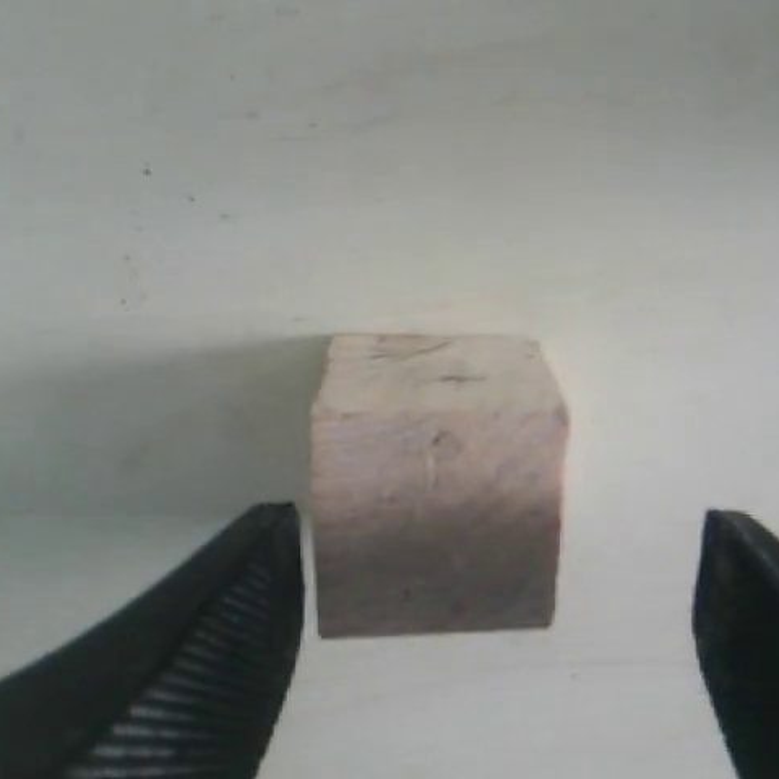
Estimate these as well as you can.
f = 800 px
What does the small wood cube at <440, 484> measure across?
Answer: about 3.7 cm
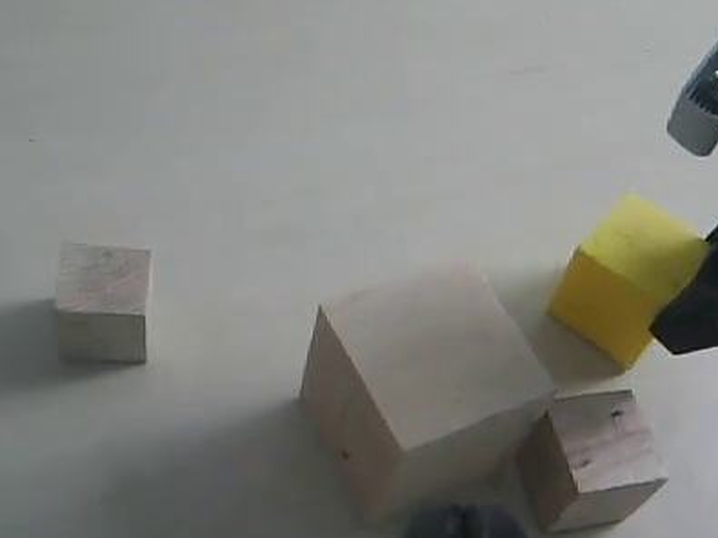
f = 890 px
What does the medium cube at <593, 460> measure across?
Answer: about 6.8 cm
